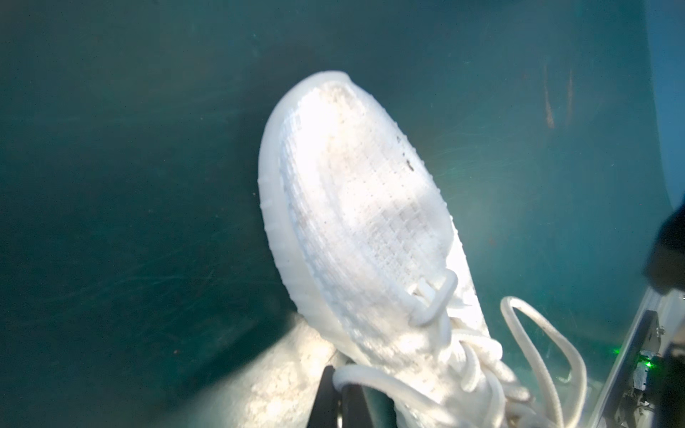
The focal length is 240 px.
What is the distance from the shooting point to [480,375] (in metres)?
0.103

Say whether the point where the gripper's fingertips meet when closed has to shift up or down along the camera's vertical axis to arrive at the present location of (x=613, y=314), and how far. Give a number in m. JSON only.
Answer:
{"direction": "down", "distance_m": 0.049}

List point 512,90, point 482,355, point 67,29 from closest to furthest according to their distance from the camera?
point 67,29 → point 482,355 → point 512,90

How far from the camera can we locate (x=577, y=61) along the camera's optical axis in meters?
0.243

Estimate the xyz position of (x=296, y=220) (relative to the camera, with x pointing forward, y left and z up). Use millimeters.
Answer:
(94, 16, 4)

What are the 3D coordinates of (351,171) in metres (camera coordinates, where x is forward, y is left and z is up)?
(0.106, -0.006, 0.025)

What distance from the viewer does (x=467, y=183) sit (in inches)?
6.77

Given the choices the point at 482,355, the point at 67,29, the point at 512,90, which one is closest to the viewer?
the point at 67,29

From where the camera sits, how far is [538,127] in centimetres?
21.3

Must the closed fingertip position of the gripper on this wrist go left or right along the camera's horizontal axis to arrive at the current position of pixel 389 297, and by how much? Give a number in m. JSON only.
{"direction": "right", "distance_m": 0.021}

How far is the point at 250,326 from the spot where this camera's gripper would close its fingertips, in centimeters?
4.2

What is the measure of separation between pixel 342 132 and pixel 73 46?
0.094 m

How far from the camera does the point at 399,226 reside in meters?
0.112

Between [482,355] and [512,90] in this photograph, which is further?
[512,90]

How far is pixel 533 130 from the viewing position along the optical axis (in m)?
0.210

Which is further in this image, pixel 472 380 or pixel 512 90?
pixel 512 90

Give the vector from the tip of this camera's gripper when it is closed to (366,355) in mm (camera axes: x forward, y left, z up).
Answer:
(6, -13, 3)

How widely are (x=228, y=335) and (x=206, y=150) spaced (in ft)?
0.240

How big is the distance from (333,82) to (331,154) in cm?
2.9

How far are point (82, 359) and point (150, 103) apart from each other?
88mm

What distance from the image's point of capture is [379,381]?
8.5 cm

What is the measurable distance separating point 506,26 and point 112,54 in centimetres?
25.2

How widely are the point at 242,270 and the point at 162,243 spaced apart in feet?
0.101

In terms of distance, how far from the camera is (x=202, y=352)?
0.099m

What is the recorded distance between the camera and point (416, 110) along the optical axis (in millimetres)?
148

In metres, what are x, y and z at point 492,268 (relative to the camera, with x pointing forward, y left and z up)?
(0.190, -0.123, -0.027)
